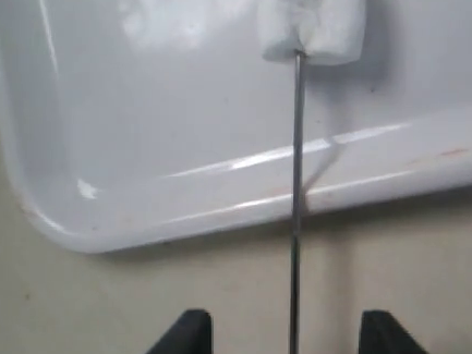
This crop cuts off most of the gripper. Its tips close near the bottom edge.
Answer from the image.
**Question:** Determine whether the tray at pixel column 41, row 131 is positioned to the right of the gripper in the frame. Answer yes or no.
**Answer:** no

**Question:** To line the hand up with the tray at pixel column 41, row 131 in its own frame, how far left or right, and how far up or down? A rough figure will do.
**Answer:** 8 cm left / 3 cm up.

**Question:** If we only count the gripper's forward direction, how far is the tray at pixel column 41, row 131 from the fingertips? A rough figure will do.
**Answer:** 8 cm forward.

